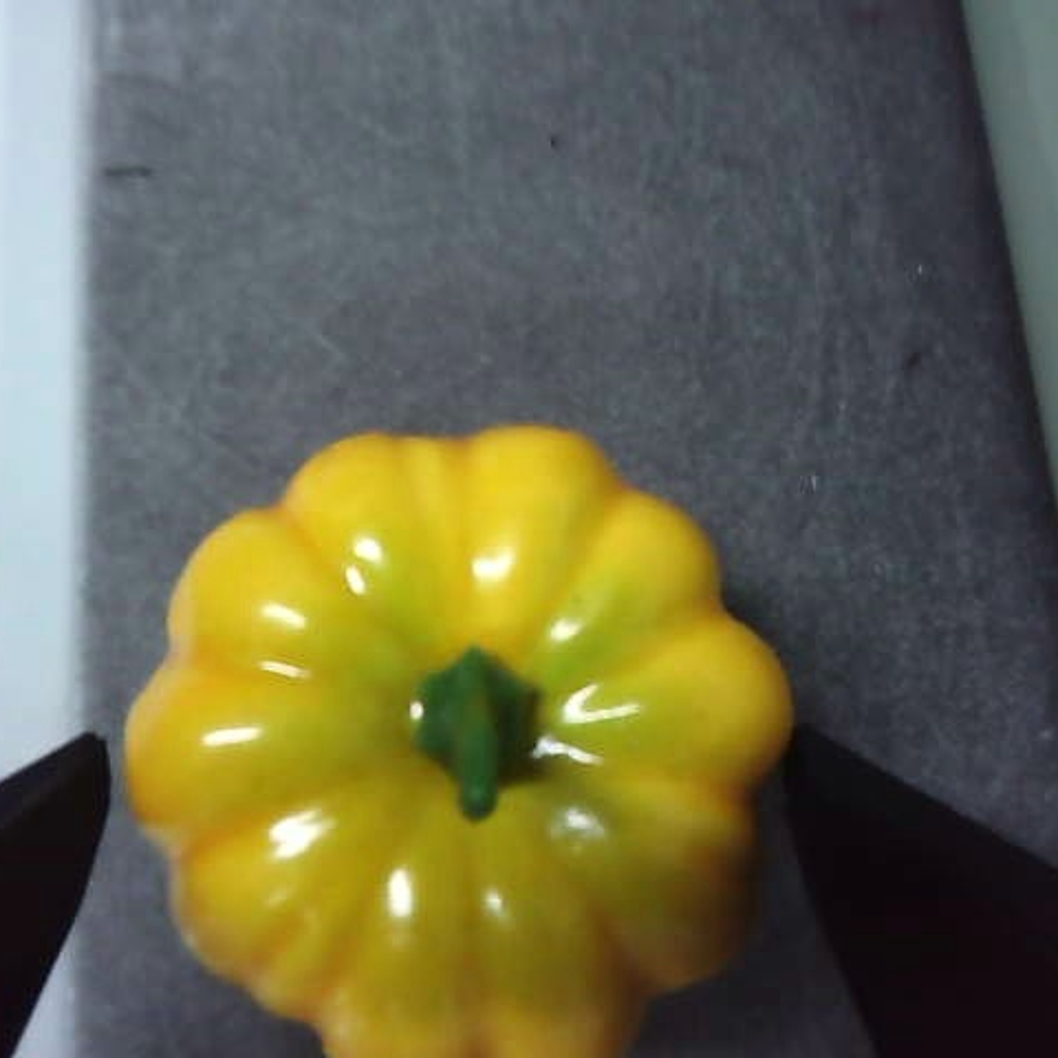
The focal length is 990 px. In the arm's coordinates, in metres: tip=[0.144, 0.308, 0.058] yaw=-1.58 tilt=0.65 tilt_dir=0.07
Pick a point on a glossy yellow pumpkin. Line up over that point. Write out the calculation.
Glossy yellow pumpkin: pixel (450, 739)
Where the gripper would land: (453, 764)
Gap right in the picture ≈ 0.000 m
Gap up in the picture ≈ 0.001 m
Picture right, in the arm's axes = (cos(yaw), sin(yaw)) = (cos(-1.58), sin(-1.58)) = (-0.009, -1.000)
Picture up, in the arm's axes = (-sin(yaw), cos(yaw)) = (1.000, -0.009)
Move = gap right × picture right + gap up × picture up = 0.000 × (-0.009, -1.000) + 0.001 × (1.000, -0.009) = (0.001, 0.000) m
New position = tip + move = (0.144, 0.308) + (0.001, 0.000) = (0.145, 0.308) m
Length of the move = √(0.001² + 0.000²) = 0.001 m
Already lined up (within 0.02 m)? 0.001 < 0.02, so yes
